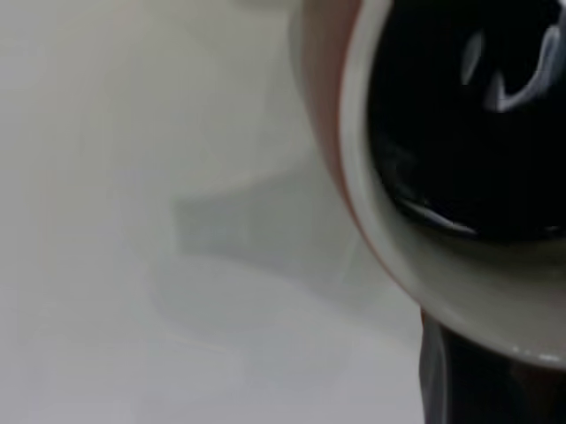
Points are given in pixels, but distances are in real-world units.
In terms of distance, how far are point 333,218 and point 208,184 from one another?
0.047 metres

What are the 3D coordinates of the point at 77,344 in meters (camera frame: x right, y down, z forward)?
(-0.092, 0.054, 0.236)

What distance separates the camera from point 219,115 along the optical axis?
7.25 inches

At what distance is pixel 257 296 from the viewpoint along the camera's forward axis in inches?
8.49

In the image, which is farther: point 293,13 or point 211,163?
point 211,163

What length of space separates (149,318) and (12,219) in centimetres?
6.6

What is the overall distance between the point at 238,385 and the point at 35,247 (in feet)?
0.333

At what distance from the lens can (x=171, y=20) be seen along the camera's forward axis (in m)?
0.172

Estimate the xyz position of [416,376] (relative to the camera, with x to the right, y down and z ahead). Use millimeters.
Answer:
(53, 66, 226)

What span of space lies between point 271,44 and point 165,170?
0.059 meters

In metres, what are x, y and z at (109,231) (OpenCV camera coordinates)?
(-0.069, 0.005, 0.209)

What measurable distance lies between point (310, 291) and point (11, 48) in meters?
0.136

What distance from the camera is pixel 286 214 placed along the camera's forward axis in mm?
198

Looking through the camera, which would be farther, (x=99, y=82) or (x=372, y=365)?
(x=372, y=365)

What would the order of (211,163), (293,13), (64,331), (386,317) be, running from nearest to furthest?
(293,13) → (211,163) → (386,317) → (64,331)

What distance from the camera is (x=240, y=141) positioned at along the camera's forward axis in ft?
0.615

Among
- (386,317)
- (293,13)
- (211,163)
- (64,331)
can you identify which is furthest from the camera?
(64,331)

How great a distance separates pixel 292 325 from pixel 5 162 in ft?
0.409

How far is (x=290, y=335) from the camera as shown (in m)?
0.222

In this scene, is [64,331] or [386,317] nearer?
[386,317]

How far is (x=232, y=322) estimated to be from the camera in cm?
22.3

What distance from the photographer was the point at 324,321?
0.713 ft

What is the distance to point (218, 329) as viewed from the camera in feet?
0.738
